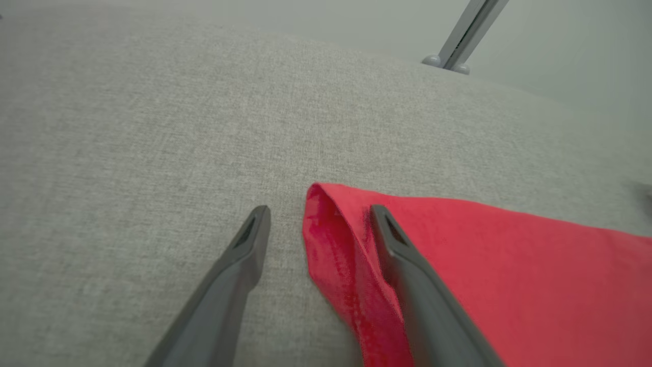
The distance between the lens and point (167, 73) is 158 millimetres.
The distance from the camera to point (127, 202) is 106 millimetres.
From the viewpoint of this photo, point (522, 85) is 573 millimetres away.
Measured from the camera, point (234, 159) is 128 millimetres away.
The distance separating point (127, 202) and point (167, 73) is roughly 99 millimetres.
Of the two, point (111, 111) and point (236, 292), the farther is point (111, 111).
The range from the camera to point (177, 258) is 97 millimetres.
